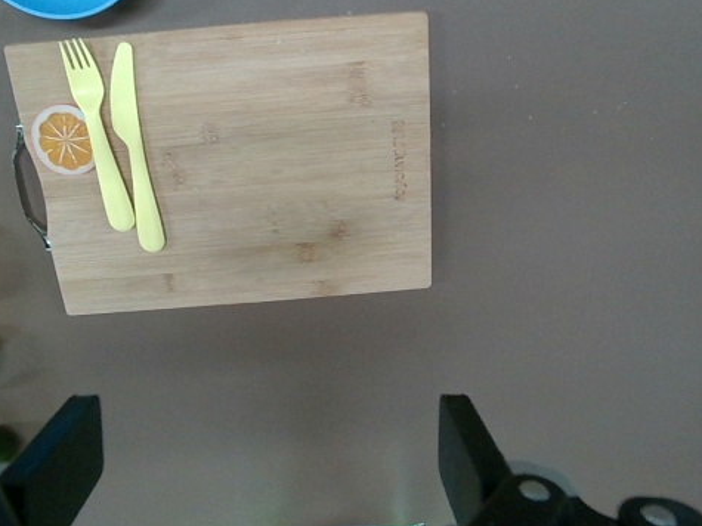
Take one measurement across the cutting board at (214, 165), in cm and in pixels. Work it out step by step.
Actual span ~ 32.0 cm
Edges: (41, 178), (428, 150)
Span in pixels = sqrt((428 - 41)**2 + (178 - 150)**2) = 388 px
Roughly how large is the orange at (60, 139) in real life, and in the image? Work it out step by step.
Actual span ~ 5.6 cm
Edges: (54, 105), (67, 173)
Span in pixels = sqrt((67 - 54)**2 + (173 - 105)**2) = 69 px
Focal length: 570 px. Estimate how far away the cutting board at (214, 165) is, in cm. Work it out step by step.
Depth = focal length * actual span / span in pixels = 570 * 32.0 / 388 = 47.0 cm
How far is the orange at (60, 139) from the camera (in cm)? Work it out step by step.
Depth = focal length * actual span / span in pixels = 570 * 5.6 / 69 = 46.3 cm
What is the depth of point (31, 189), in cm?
48.5
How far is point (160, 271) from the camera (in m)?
0.499
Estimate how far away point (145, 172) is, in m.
0.468
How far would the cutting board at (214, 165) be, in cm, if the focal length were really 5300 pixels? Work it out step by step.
Depth = focal length * actual span / span in pixels = 5300 * 32.0 / 388 = 437.1 cm
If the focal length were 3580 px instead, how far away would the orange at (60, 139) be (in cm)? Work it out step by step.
Depth = focal length * actual span / span in pixels = 3580 * 5.6 / 69 = 290.6 cm
